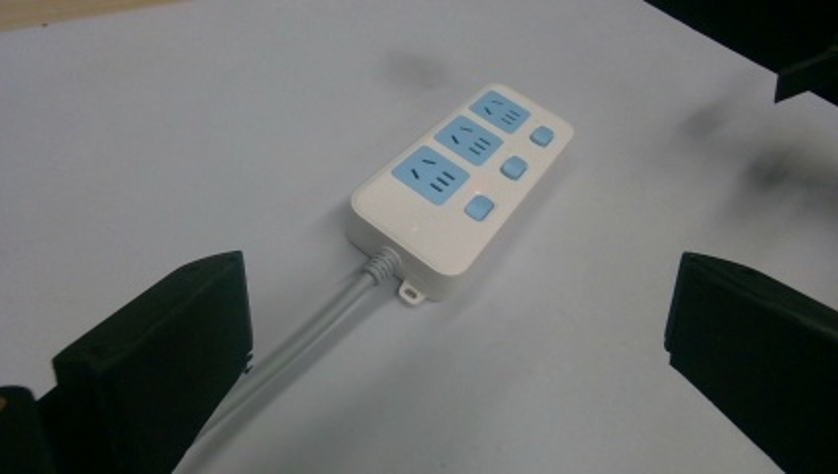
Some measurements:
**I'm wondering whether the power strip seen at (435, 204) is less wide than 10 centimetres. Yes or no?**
yes

